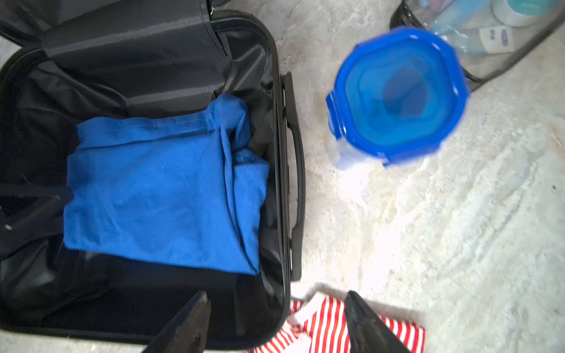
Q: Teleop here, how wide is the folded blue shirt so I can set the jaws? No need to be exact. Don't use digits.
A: One hundred ninety-three millimetres
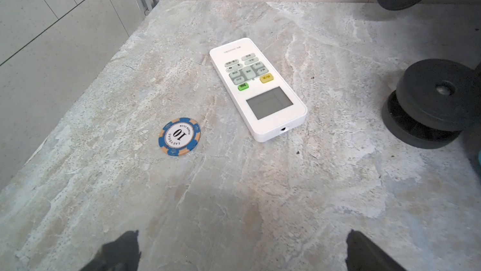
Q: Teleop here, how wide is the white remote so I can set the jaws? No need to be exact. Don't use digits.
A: Fifty-six millimetres
